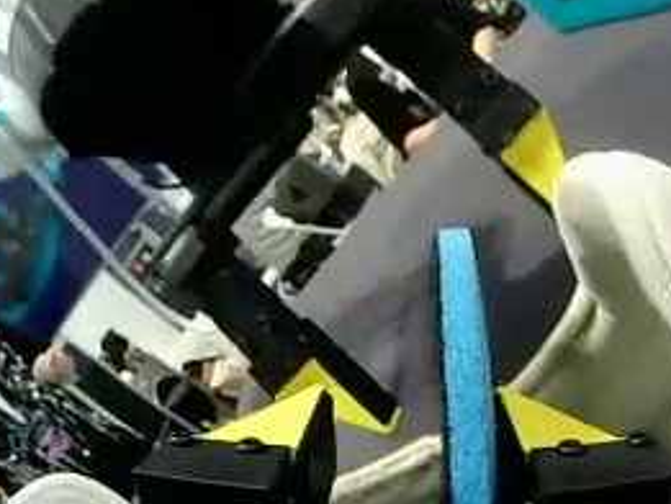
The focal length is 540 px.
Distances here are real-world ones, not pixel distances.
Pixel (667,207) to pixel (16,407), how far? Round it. Close to 61 in.
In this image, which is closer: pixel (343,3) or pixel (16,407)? That's pixel (343,3).
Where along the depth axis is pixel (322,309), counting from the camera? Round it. I'd say 28 in.
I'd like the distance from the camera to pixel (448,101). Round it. The camera is 6 in from pixel (448,101).
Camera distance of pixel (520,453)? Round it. It's about 3 in away.
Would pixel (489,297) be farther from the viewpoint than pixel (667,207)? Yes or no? yes
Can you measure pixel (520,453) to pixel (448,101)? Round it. I'd say 4 in.
